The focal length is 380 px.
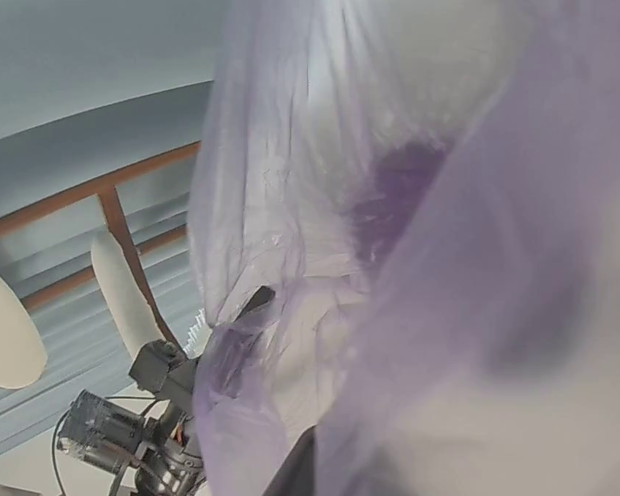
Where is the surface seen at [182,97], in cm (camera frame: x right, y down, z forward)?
(-20.6, -23.5, 56.8)

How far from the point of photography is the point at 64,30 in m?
0.33

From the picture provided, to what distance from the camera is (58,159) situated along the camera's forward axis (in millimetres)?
476

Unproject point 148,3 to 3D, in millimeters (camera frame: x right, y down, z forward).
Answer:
(-192, -277, 377)

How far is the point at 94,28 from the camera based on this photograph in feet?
1.16

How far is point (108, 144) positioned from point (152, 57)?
0.17m

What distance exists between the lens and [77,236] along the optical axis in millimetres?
698

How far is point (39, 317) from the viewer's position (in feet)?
2.62

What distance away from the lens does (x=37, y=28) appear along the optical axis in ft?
1.03

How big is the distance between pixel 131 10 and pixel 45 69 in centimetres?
11.5

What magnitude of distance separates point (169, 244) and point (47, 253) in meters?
0.28

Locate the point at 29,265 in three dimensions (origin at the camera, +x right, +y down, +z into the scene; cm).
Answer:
(-55.0, 3.8, 66.0)

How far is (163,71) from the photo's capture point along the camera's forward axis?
1.405 feet

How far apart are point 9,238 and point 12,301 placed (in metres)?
0.13

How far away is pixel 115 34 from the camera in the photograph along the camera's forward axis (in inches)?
14.59

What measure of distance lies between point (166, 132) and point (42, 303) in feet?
1.54

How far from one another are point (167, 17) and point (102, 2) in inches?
3.09

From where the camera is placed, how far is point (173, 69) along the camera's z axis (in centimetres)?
43.5
